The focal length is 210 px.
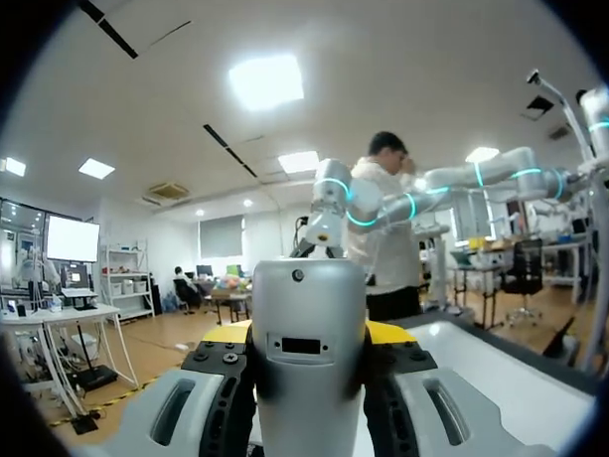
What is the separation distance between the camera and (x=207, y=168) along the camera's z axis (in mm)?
3078

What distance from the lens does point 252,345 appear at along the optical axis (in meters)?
0.080

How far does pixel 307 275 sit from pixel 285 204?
16.827 ft

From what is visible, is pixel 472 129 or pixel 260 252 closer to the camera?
pixel 472 129

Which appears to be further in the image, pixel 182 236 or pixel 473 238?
pixel 182 236

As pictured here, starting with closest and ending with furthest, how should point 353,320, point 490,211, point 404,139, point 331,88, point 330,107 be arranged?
point 353,320
point 331,88
point 330,107
point 404,139
point 490,211

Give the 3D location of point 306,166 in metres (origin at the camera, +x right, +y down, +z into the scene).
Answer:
(0.029, -1.065, 3.508)

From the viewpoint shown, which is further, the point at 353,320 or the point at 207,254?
the point at 207,254

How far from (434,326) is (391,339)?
2.242 ft

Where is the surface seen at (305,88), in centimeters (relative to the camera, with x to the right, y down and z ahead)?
(-0.4, -139.8, 177.5)

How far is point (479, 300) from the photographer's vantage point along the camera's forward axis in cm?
224.9

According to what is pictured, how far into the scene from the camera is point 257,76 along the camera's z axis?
1.436m

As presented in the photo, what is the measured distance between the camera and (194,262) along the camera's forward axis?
17.245 feet

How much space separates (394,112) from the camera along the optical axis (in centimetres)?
216.2

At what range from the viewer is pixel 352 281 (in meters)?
0.079

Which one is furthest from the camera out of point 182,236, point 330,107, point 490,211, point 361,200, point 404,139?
point 182,236

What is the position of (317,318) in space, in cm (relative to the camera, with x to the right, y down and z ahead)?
(0.5, 3.4, 7.5)

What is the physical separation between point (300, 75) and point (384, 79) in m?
0.849

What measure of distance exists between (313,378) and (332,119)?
2680 millimetres

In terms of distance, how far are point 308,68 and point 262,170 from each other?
223.1cm

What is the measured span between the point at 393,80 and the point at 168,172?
3.438m

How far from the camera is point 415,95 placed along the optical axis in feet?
5.926

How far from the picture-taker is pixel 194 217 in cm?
498.7
